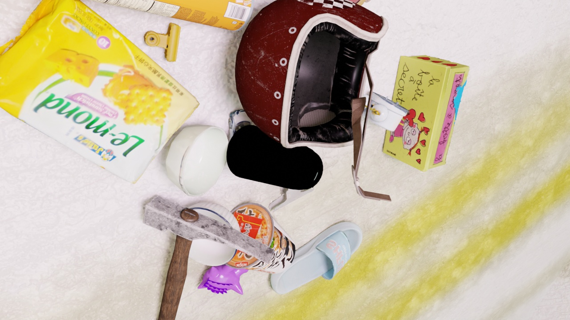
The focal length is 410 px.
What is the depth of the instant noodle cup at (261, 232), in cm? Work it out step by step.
Edge pixels: (260, 204), (260, 271)
Actual size ≈ 12.8 cm
Size in the image = 271 - 204 = 67 px
Distance = focal length * actual size / size in the image = 410 * 12.8 / 67 = 78.3 cm
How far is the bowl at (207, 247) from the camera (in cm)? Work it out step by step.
Edge pixels: (213, 202), (213, 266)
Actual size ≈ 11.3 cm
Size in the image = 266 - 202 = 64 px
Distance = focal length * actual size / size in the image = 410 * 11.3 / 64 = 72.4 cm
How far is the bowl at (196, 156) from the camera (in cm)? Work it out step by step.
Edge pixels: (196, 124), (196, 195)
Actual size ≈ 11.2 cm
Size in the image = 195 - 124 = 71 px
Distance = focal length * actual size / size in the image = 410 * 11.2 / 71 = 64.7 cm
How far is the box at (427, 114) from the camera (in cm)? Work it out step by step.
Edge pixels: (436, 57), (410, 165)
Actual size ≈ 23.4 cm
Size in the image = sqrt((436 - 410)^2 + (165 - 57)^2) = 111 px
Distance = focal length * actual size / size in the image = 410 * 23.4 / 111 = 86.4 cm
